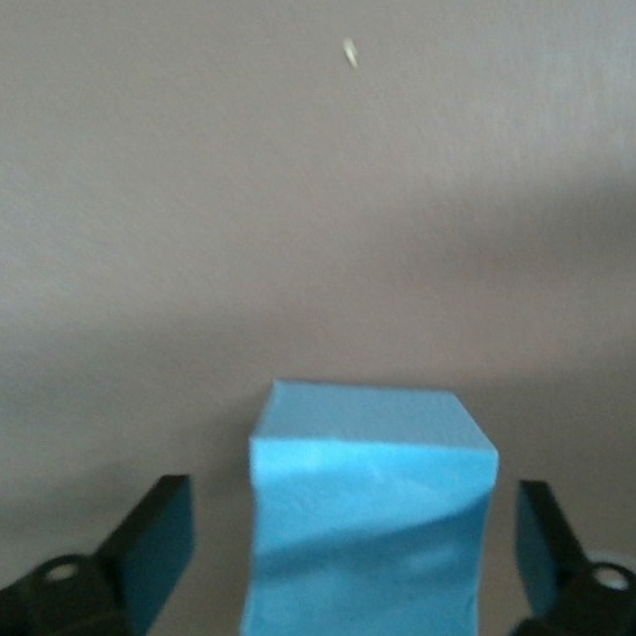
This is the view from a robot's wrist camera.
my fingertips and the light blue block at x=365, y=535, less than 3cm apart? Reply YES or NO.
YES
